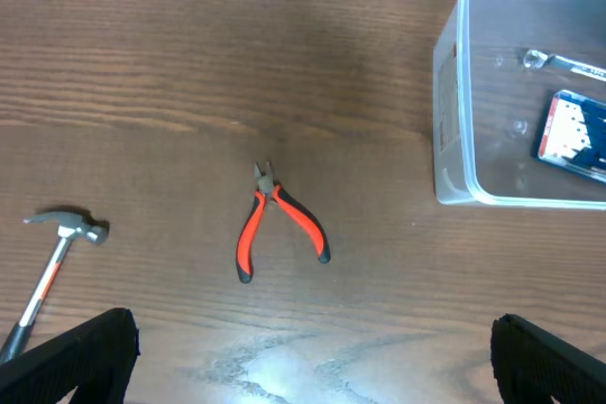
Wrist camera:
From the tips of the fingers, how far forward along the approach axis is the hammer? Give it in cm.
20 cm.

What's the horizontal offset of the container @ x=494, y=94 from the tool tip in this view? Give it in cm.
Right: 18 cm.

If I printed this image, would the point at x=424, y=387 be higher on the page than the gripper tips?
No.

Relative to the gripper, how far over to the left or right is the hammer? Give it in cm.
Left: 21 cm.

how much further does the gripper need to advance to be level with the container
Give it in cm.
30 cm.

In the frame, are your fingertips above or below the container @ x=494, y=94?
Below.

